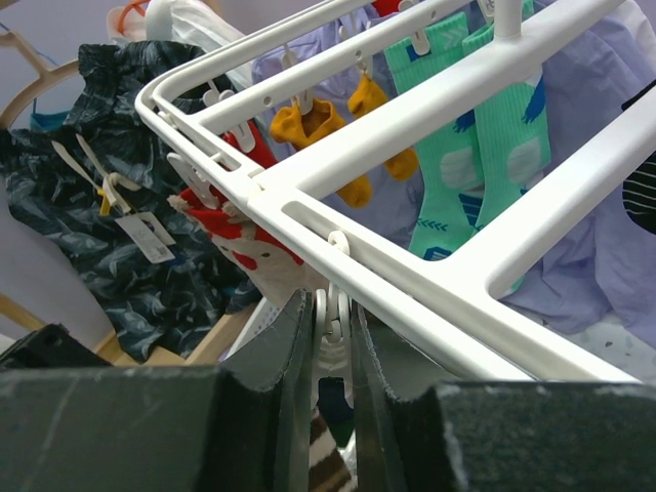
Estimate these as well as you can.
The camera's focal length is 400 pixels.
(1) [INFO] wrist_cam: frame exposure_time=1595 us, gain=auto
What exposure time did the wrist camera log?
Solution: The logged exposure time was 1595 us.
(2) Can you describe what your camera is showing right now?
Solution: My gripper is at a white plastic drying rack with socks clipped to it, and other clothes are hanging behind and to the left.
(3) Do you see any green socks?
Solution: Yes, green patterned ones.
(4) Give me the range from the camera to the bar at (394, 300). I need it in centimeters.
Solution: 10.6
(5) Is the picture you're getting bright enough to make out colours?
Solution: Yes, colours are clear.
